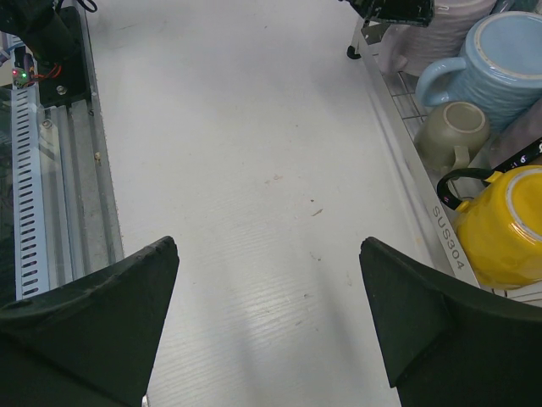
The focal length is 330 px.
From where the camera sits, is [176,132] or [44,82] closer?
[176,132]

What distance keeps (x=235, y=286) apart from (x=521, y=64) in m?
0.359

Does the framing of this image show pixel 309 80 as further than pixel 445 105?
Yes

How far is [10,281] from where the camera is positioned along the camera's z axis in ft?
1.258

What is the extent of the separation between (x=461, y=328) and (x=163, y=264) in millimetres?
102

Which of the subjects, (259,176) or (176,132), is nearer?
(259,176)

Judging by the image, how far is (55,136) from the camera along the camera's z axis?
0.459 metres

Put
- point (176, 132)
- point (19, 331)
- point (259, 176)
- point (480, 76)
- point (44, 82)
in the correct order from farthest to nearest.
point (44, 82) → point (176, 132) → point (259, 176) → point (480, 76) → point (19, 331)

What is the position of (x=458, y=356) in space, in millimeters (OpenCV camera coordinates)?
(42, 34, 73)

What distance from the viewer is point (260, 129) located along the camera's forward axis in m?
0.444

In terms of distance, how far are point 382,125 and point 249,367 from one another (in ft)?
1.109

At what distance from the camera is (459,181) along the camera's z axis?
1.310 ft

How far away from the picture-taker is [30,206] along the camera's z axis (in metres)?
0.419

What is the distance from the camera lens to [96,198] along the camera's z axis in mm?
418

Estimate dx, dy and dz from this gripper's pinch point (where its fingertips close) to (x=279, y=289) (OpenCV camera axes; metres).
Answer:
(0.009, 0.074, 0.213)

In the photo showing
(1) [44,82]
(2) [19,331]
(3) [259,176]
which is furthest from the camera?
(1) [44,82]

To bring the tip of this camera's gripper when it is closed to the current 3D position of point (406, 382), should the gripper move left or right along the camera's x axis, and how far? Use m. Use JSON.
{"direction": "right", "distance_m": 0.043}

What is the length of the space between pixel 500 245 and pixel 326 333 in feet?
0.595

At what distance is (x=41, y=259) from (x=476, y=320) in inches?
17.93

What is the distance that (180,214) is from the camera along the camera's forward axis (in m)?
0.402

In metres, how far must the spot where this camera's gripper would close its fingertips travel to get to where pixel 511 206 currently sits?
0.211

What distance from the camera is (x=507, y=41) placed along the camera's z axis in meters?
0.321

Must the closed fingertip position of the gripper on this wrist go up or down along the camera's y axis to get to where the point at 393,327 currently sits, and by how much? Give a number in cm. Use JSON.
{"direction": "down", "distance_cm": 2.3}

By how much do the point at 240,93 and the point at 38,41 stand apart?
0.959 feet

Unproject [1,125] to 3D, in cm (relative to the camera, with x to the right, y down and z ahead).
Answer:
(-39.6, -11.8, 47.6)

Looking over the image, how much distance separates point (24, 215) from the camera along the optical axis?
0.414 m

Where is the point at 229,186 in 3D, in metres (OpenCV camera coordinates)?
(-0.053, -0.024, 0.413)
